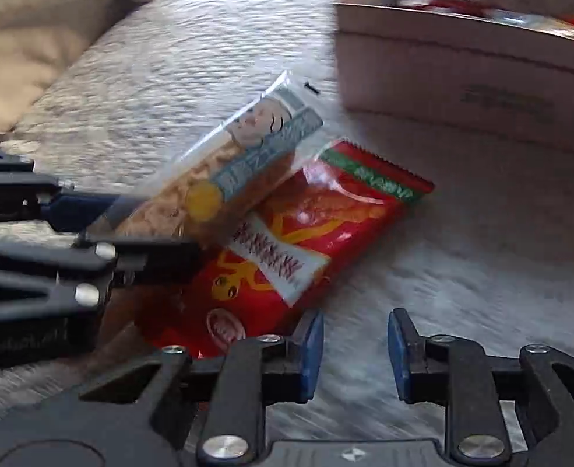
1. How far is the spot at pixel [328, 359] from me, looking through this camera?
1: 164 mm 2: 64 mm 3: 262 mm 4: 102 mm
1
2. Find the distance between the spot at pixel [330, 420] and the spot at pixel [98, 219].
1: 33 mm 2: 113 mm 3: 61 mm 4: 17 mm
2
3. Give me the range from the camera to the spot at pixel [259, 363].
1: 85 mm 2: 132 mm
1
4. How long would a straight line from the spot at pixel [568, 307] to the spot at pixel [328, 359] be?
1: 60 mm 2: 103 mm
2
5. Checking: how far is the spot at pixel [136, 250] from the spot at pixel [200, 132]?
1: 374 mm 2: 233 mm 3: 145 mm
3
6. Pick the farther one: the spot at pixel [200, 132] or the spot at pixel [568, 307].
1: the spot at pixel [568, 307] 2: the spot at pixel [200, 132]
2
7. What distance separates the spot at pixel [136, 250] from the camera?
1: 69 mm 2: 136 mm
2
